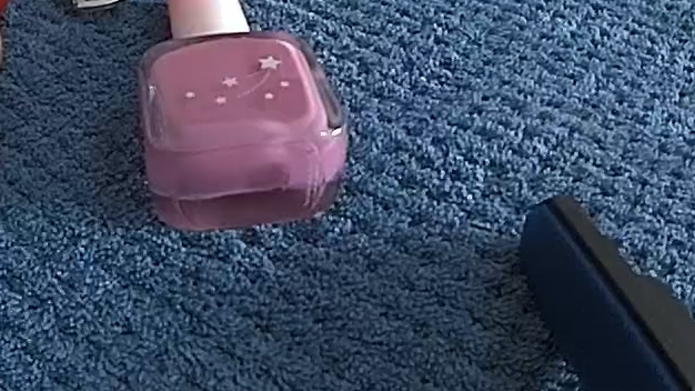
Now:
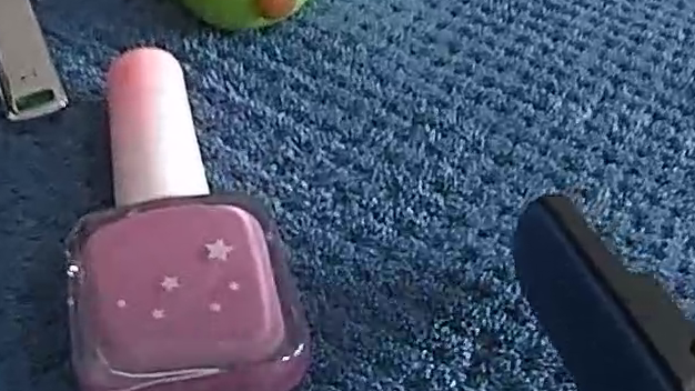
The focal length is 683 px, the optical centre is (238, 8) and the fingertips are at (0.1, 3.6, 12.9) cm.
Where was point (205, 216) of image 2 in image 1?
[255, 44]
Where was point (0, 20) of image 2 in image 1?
out of view
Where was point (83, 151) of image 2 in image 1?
[140, 35]
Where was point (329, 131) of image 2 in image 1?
[352, 25]
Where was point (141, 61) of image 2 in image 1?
out of view
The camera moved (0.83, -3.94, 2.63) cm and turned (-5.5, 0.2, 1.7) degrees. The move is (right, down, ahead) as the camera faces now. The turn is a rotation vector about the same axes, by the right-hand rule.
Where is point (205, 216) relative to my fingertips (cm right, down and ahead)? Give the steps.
Match in image 1: (255, 44)
Lens distortion: small
Corrected for the turn = (255, 44) rotated by (5.5, -0.2, -1.7) degrees = (253, -22)
Parallax in y = -22 − 216 = -238 px
Pixels from centre = -22 − 8 = -30 px
Depth = (focal length × move down − pixels from centre × move ahead) ÷ parallax = (683 × (-3.94) − (-30) × 2.63) ÷ (-238) = (-2691.02 − (-78.9)) ÷ (-238) = -2612.12 ÷ (-238) = 11.0 cm
Right of the camera ≈ -0.6 cm
Down from the camera ≈ 3.5 cm
Offset = (right, down, depth) − fingertips = (-0.6, 3.5, 11.0) − (0.1, 3.6, 12.9) = (-0.7, -0.1, -1.9) cm
Is that point where the fingertips would close? yes
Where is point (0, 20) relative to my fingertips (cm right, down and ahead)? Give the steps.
Match in image 1: out of view, so can't triangulate
Estimated depth ≈ 16.6 cm
Right of the camera ≈ -6.1 cm
Down from the camera ≈ 0.3 cm
Offset = (right, down, depth) − fingertips = (-6.1, 0.3, 16.6) − (0.1, 3.6, 12.9) = (-6.2, -3.3, 3.7) cm
Is that point where the fingertips would close? no
